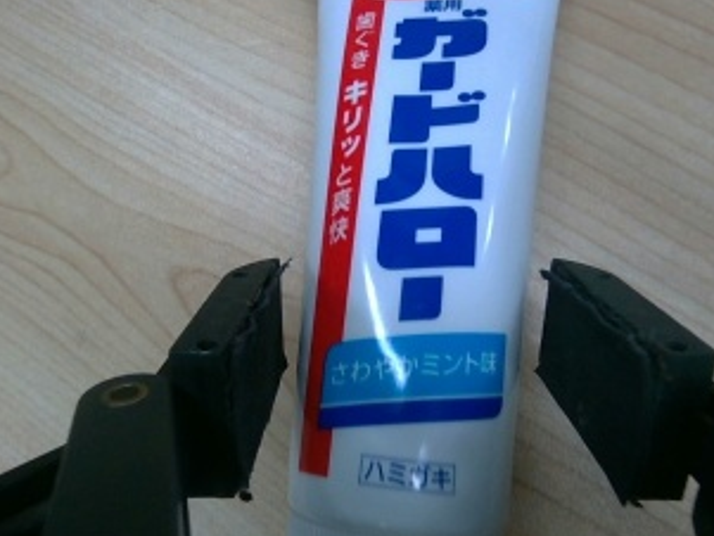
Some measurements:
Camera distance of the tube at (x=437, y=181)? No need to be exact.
9 cm
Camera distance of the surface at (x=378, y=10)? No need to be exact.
11 cm
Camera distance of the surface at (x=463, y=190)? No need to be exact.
9 cm
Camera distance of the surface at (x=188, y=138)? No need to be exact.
13 cm
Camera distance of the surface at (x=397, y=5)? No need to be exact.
11 cm
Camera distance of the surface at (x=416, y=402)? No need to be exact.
8 cm
